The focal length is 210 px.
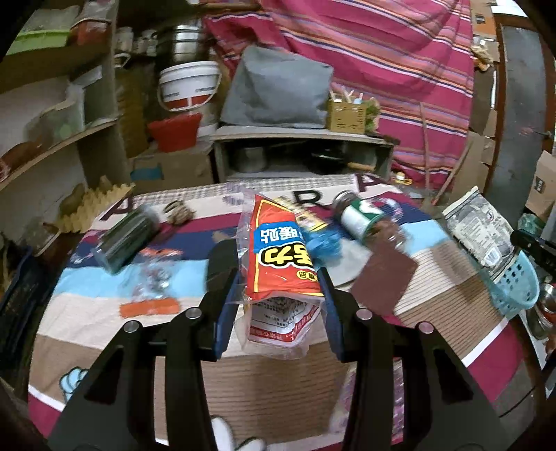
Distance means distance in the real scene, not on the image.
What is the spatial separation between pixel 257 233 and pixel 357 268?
6.85 inches

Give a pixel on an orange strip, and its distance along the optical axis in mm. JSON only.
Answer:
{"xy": [149, 307], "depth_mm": 212}

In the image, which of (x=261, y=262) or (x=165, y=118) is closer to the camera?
(x=261, y=262)

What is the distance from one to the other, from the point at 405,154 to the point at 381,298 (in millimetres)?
1346

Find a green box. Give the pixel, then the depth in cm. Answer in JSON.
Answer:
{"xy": [122, 243], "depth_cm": 26.7}

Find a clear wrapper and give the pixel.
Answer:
(153, 274)

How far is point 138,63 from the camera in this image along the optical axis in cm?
67.1

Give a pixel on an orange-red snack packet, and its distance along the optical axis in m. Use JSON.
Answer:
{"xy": [278, 250], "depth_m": 0.122}

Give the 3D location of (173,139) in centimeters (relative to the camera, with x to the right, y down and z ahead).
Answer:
(-39.1, -30.8, 69.9)

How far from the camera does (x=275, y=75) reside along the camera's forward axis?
2.342 feet

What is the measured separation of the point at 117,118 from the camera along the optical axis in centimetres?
53.9

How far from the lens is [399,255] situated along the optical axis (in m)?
0.235

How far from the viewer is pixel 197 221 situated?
376 millimetres

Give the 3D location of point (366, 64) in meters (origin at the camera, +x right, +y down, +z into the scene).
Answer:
(0.493, -0.878, 0.885)

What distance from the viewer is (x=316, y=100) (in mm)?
753

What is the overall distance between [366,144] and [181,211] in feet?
2.704

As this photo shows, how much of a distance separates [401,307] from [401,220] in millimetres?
190

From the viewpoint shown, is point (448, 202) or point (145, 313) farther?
point (448, 202)

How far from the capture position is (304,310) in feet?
0.366

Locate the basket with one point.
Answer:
[518,281]

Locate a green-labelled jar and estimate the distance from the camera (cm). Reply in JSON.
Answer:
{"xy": [361, 219], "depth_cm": 30.4}

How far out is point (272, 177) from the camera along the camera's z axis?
899mm

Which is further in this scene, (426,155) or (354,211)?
(426,155)
